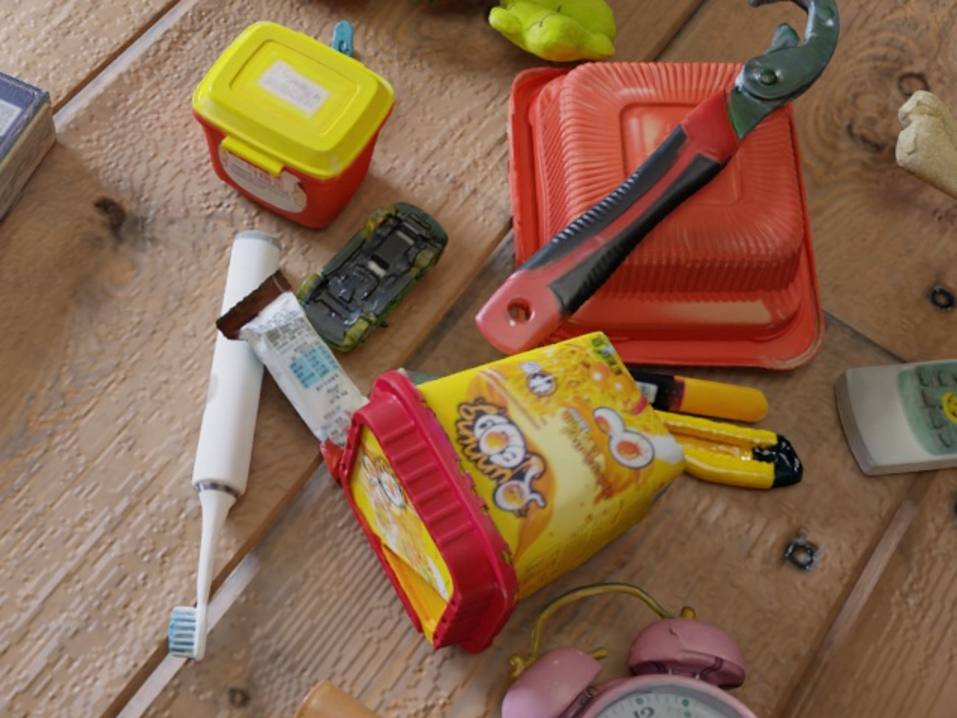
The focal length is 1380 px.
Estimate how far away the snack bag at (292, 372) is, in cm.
67.9
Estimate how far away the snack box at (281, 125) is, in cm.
73.3
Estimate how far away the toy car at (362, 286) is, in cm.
71.7
